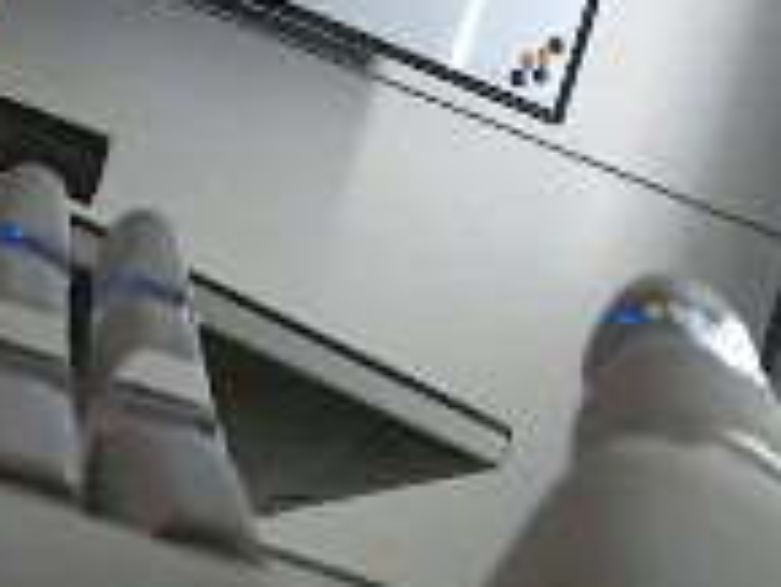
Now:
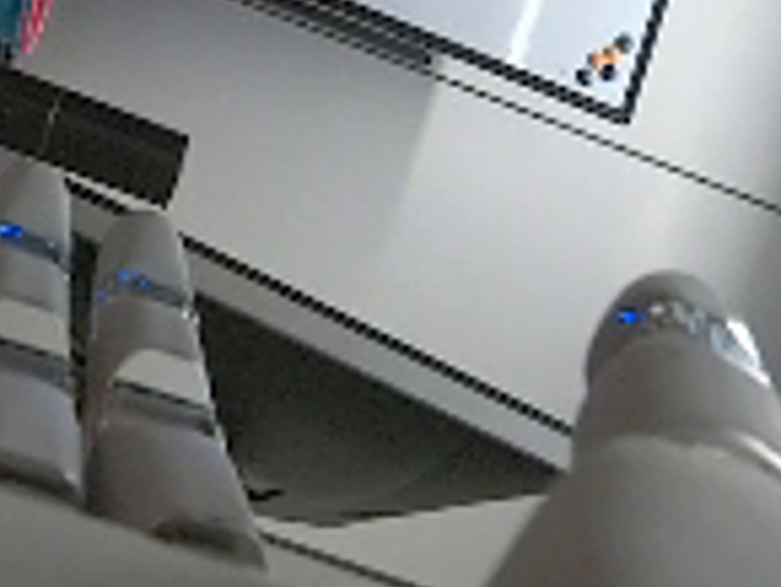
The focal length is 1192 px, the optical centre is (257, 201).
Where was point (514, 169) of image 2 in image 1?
[451, 167]
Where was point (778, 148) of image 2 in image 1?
[706, 146]
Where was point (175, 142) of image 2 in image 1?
[98, 143]
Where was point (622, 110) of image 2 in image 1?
[554, 110]
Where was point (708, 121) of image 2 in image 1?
[638, 120]
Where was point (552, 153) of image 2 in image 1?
[488, 152]
